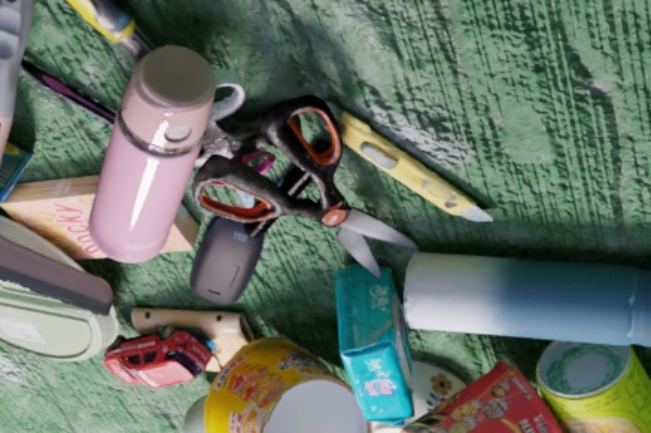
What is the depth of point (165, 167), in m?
0.971
